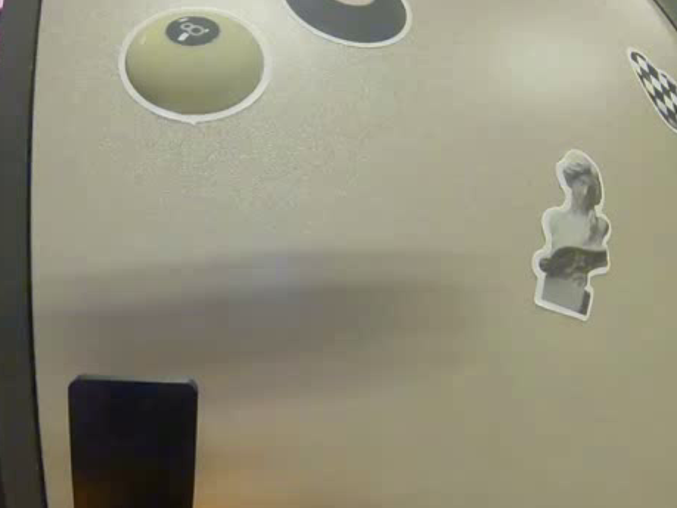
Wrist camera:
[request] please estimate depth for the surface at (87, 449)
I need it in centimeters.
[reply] 9.3 centimeters
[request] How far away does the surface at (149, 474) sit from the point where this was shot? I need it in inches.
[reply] 3.8 inches
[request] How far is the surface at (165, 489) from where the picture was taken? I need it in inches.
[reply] 3.8 inches
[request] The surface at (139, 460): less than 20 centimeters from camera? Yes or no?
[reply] yes
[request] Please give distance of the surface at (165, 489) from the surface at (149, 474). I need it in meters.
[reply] 0.006 meters
